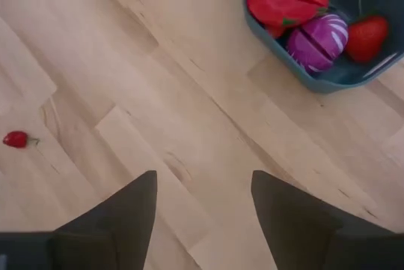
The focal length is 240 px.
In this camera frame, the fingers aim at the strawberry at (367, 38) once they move up.
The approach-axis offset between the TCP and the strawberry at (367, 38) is 14.8 cm.
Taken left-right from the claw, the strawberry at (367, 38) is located 15.9 cm right.
